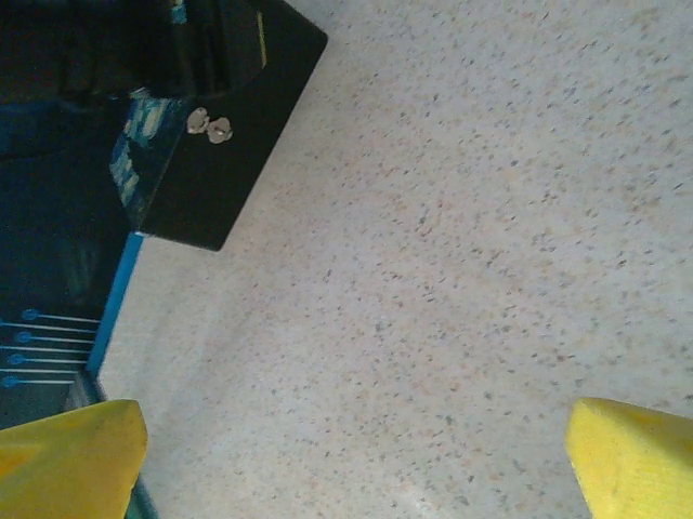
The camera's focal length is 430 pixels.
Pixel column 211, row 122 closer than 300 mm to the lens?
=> no
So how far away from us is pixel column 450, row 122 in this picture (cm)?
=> 26.5 cm
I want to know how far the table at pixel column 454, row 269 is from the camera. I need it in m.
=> 0.243 m
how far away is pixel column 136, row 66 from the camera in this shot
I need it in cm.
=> 25.5 cm
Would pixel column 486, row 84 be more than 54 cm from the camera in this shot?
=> no
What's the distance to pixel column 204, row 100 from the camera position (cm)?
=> 34.7 cm
